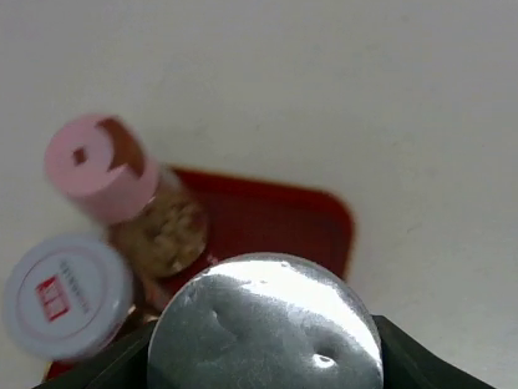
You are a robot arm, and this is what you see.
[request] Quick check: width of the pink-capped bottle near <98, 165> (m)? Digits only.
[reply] 0.044
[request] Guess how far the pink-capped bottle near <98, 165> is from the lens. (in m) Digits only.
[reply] 0.233
